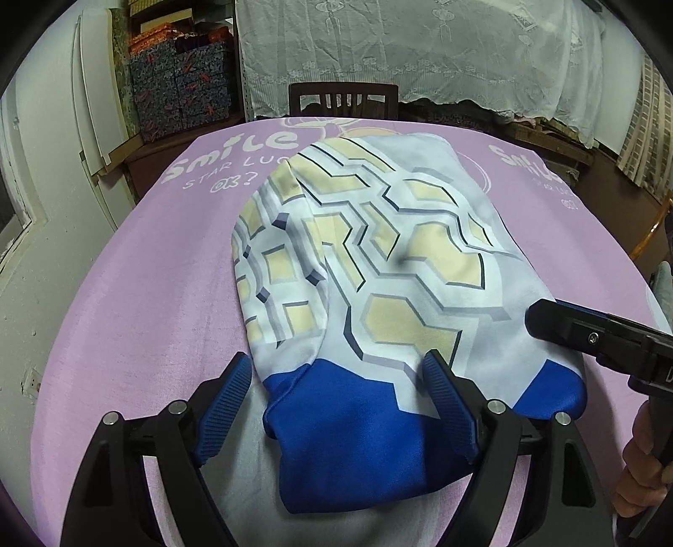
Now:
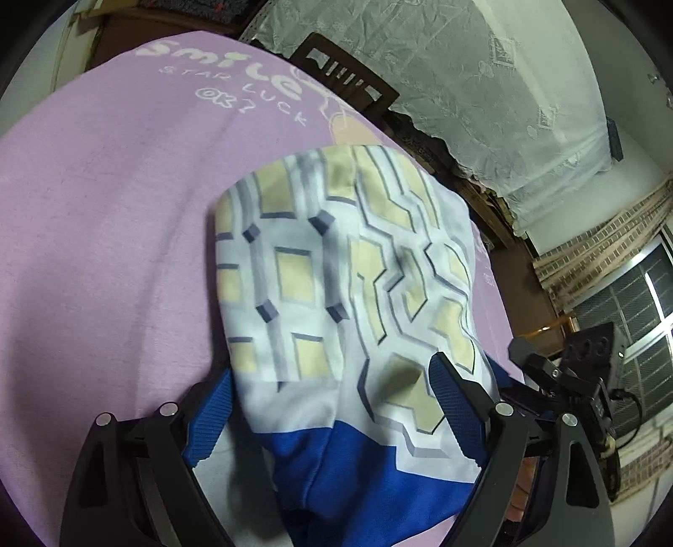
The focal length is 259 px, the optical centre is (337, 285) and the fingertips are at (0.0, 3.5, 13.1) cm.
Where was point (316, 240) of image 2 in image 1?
[283, 234]
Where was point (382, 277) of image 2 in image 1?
[350, 235]
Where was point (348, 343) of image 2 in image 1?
[330, 298]
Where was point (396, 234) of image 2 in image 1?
[351, 197]
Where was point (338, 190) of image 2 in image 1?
[289, 194]
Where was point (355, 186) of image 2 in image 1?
[300, 184]
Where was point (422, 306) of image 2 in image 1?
[395, 242]
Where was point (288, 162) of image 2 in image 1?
[254, 196]
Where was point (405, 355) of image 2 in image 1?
[384, 292]
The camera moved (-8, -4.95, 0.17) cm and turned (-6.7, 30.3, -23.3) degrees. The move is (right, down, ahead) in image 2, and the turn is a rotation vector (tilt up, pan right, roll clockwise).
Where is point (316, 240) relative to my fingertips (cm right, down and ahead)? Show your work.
Same point in image 1: (283, 234)
Lens distortion: small
With the camera's turn undone = (283, 234) rotated by (6.7, -30.3, 23.3) degrees = (147, 125)
Parallax in x = 147 - 316 = -169 px
Pixels from centre = 147 - 337 = -190 px
Depth = (focal length × move right - pixels from centre × move ahead) / parallax = (259 × (-8) - (-190) × 0.17) / (-169) = (-2072 - (-32.3)) / (-169) = -2039.7 / (-169) = 12.1 cm
Right of the camera = (x - centre x) × depth / focal length = (316 - 337) × 12.1 / 259 = -1.0 cm
Down from the camera = (y - centre y) × depth / focal length = (240 - 285) × 12.1 / 259 = -2.1 cm
From the fingertips = (right, down, depth) - fingertips = (-1.0, -2.1, 12.1) - (0.0, 3.5, 13.1) = (-1.0, -5.6, -1.0) cm
Between the fingers? no
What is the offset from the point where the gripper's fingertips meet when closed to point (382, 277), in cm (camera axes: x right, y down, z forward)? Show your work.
Same point in image 1: (350, 235)
Lens distortion: small
With the camera's turn undone = (350, 235) rotated by (6.7, -30.3, 23.3) degrees = (235, 176)
Parallax in x = 235 - 382 = -147 px
Pixels from centre = 235 - 337 = -102 px
Depth = (focal length × move right - pixels from centre × move ahead) / parallax = (259 × (-8) - (-102) × 0.17) / (-147) = (-2072 - (-17.34)) / (-147) = -2054.66 / (-147) = 14.0 cm
Right of the camera = (x - centre x) × depth / focal length = (382 - 337) × 14.0 / 259 = 2.4 cm
Down from the camera = (y - centre y) × depth / focal length = (277 - 285) × 14.0 / 259 = -0.4 cm
From the fingertips = (right, down, depth) - fingertips = (2.4, -0.4, 14.0) - (0.0, 3.5, 13.1) = (2.4, -3.9, 0.9) cm
Between the fingers? no
